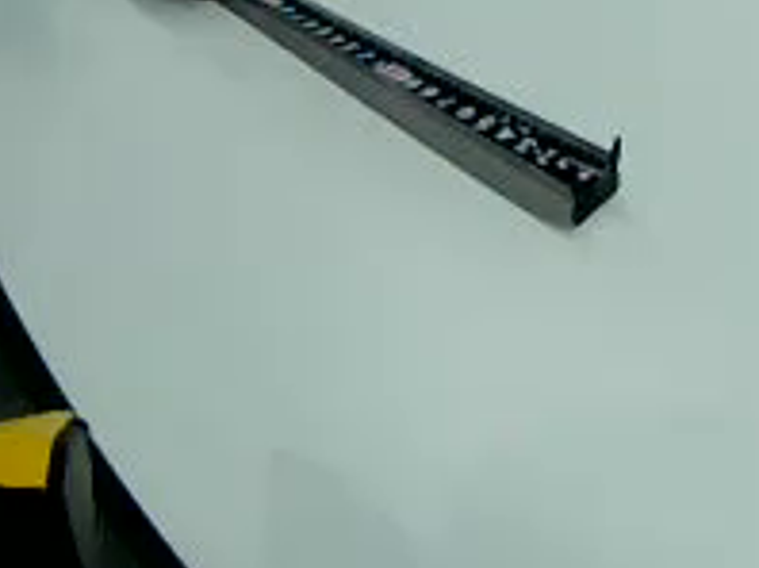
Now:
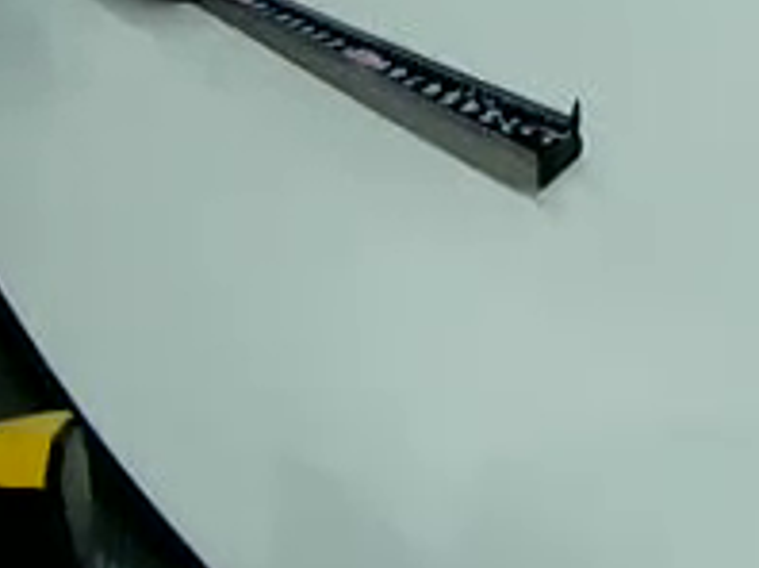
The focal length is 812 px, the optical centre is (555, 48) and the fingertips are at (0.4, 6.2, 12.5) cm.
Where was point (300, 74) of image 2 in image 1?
[326, 84]
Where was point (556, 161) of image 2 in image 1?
[591, 198]
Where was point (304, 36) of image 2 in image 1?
[333, 46]
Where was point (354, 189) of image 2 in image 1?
[379, 212]
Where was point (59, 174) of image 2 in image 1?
[71, 166]
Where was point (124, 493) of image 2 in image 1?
[127, 511]
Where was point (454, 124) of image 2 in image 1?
[487, 152]
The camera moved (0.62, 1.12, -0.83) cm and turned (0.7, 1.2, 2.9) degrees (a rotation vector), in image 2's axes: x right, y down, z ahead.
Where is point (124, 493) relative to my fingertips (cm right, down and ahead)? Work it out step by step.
Same point in image 1: (127, 511)
Lens distortion: too large to triangulate
Depth: about 19.1 cm
Right of the camera: about -12.9 cm
Down from the camera: about 13.3 cm
Offset = (right, down, depth) - fingertips = (-12.9, 13.3, 19.1) - (0.4, 6.2, 12.5) = (-13.3, 7.1, 6.6) cm
Between the fingers? no
